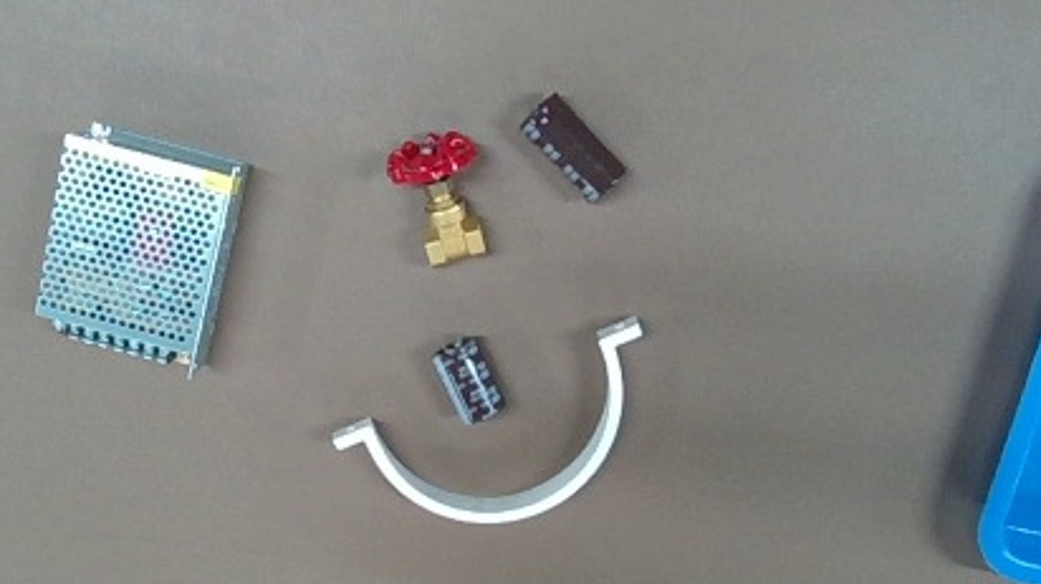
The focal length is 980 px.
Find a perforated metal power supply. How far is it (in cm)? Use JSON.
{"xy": [145, 208], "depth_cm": 56.4}
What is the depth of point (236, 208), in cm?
58.0
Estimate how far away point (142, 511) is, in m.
0.640
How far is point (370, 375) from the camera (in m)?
0.615
